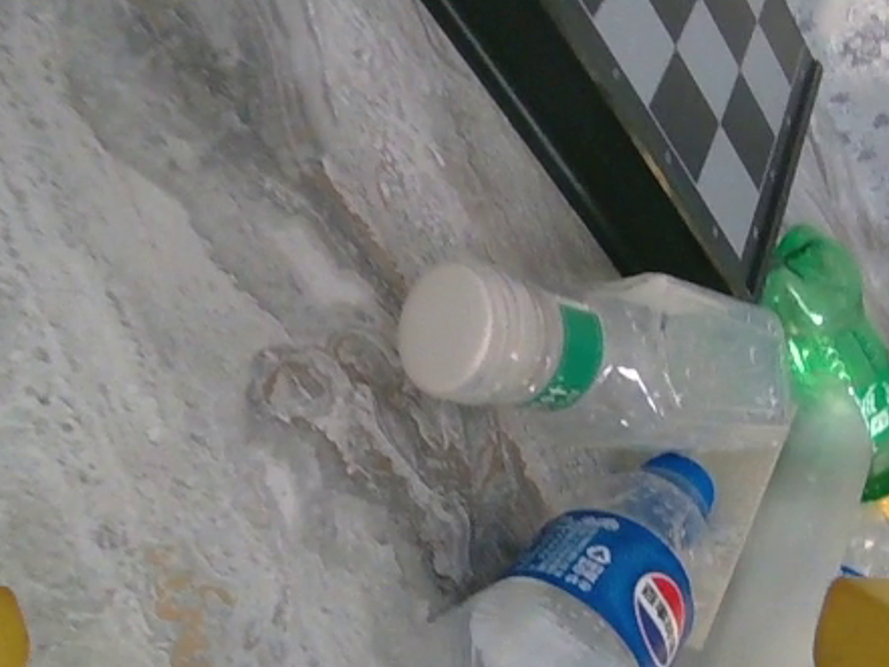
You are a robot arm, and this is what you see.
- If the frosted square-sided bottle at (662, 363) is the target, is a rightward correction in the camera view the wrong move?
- no
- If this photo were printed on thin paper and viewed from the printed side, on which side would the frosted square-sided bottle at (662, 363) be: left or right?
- right
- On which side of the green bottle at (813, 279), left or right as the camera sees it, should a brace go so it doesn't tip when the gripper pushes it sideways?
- right
